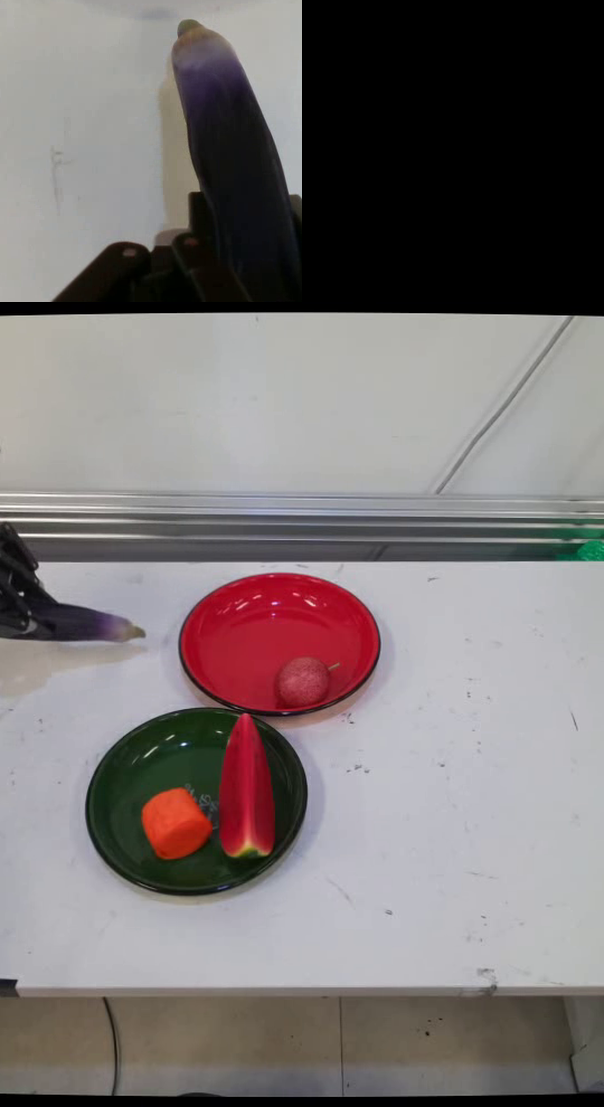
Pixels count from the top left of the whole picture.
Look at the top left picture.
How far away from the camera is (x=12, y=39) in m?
0.325

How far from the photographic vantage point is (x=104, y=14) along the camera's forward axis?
316mm

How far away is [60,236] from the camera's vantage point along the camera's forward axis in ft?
1.002

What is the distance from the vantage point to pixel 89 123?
31.0 centimetres

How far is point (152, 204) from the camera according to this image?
298 millimetres

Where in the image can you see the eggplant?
(232, 158)

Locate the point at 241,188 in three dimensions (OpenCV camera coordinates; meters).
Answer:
(0.029, 0.012, 0.170)

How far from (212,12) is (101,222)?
0.443 ft

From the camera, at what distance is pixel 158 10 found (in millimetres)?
310

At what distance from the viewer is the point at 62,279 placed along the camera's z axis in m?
0.303

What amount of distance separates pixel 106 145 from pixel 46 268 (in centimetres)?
7.7

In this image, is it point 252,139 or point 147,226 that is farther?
point 147,226

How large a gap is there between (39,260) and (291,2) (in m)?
0.202

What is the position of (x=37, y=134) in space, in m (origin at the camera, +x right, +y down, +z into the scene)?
(-0.067, -0.009, 0.315)

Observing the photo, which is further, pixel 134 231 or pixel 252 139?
pixel 134 231

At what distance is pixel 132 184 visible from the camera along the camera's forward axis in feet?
0.988

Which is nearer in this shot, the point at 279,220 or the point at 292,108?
the point at 279,220

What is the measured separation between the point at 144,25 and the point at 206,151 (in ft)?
0.495
